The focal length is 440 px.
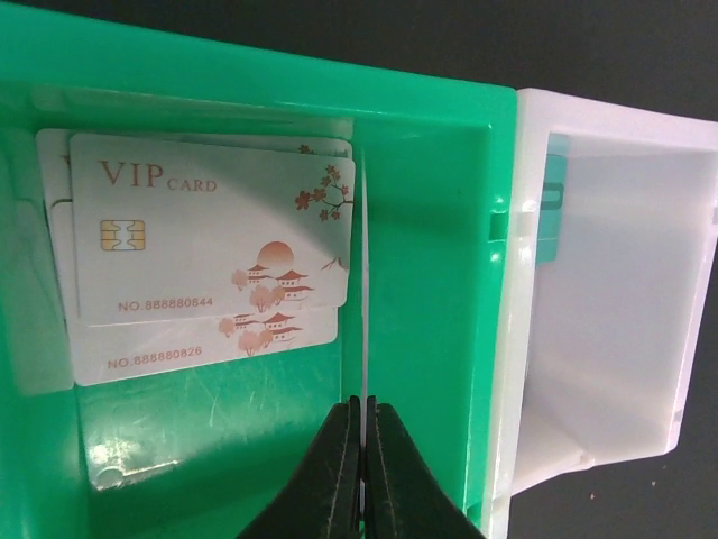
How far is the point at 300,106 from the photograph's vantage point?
0.279ft

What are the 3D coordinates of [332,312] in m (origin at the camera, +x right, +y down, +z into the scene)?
(-0.010, 0.015, 0.165)

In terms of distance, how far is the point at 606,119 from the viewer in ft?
0.419

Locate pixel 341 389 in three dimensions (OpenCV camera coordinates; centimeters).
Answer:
(-0.8, 5.0, 19.2)

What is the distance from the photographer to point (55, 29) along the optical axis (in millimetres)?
64

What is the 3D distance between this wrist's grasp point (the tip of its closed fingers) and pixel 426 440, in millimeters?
55

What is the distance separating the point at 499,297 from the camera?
12.1 cm

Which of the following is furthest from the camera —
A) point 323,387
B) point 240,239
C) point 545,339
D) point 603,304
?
point 545,339

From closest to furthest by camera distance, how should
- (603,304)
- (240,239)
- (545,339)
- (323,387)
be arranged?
(240,239) → (323,387) → (603,304) → (545,339)

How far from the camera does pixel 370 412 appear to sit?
0.083 m

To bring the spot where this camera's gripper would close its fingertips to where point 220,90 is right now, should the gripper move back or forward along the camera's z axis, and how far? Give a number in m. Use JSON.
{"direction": "back", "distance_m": 0.018}

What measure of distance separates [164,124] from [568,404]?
0.230 metres

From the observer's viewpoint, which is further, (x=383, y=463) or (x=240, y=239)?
(x=240, y=239)

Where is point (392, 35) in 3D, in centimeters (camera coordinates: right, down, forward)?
(1.3, -9.5, 17.5)

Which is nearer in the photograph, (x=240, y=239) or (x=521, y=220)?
(x=521, y=220)

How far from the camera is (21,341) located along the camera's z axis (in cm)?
7.8

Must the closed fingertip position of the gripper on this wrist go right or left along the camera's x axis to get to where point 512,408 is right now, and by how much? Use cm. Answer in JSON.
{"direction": "right", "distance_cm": 4.5}

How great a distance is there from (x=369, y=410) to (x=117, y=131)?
10.0 cm

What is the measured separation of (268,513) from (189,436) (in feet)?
0.418

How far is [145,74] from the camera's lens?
0.071 meters

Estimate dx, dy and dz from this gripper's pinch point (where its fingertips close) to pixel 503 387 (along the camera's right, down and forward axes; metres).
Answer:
(0.041, 0.000, 0.032)

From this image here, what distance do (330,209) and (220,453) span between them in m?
0.105

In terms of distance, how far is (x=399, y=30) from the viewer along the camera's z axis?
177 millimetres

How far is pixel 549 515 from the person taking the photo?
0.993 ft

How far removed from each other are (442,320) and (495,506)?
0.062m

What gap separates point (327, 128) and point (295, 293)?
0.060m

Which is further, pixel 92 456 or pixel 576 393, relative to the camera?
pixel 576 393
